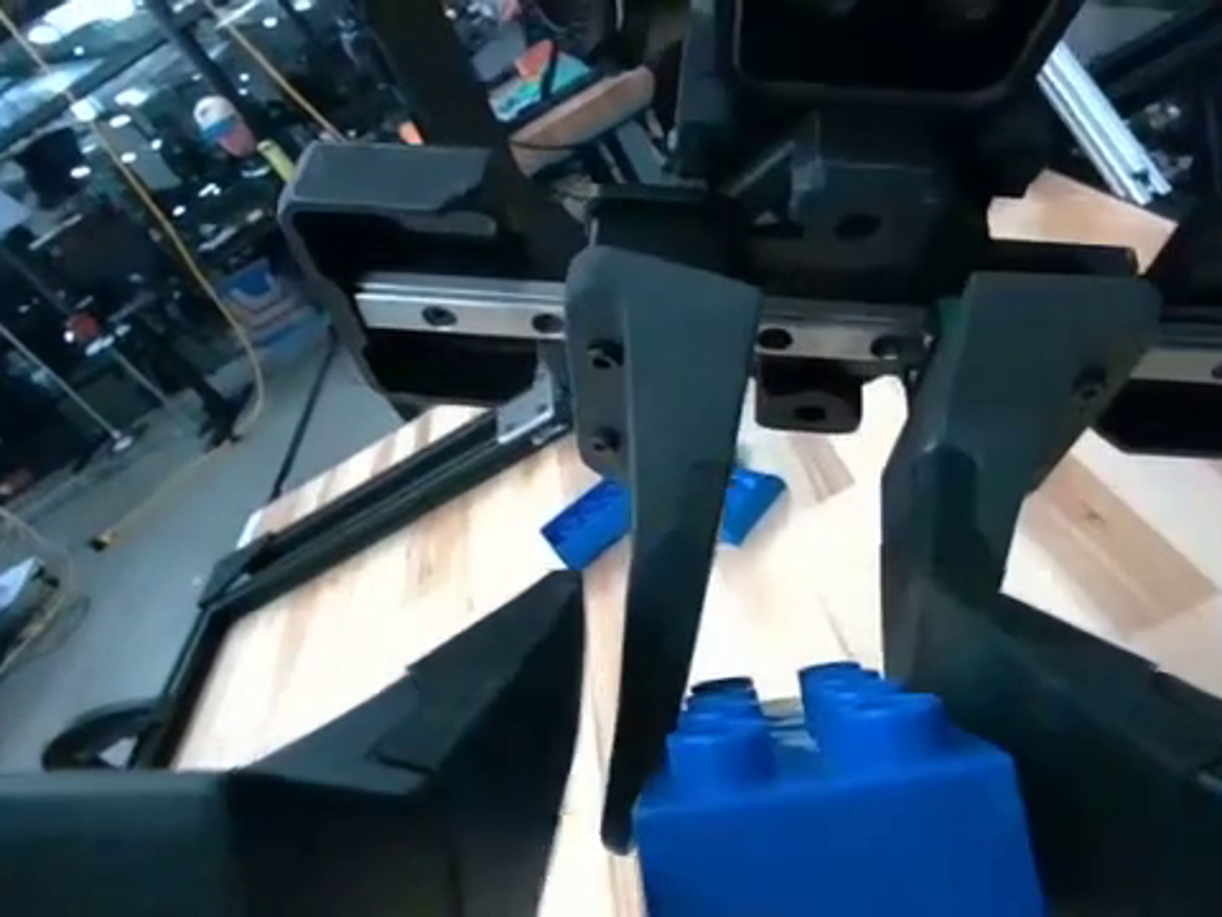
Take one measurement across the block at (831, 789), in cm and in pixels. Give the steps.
True size ≈ 3.1 cm
Edge pixels: (645, 789), (1019, 789)
Apparent size = 1019 − 645 = 374 px
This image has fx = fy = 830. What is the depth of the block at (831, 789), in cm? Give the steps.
Distance from the camera = focal length × true size / apparent size = 830 × 3.1 / 374 = 6.9 cm
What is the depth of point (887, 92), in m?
0.13
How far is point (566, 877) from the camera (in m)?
0.34
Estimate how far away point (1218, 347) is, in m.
0.14
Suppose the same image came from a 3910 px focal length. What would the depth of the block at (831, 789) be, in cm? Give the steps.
Distance from the camera = focal length × true size / apparent size = 3910 × 3.1 / 374 = 32.4 cm
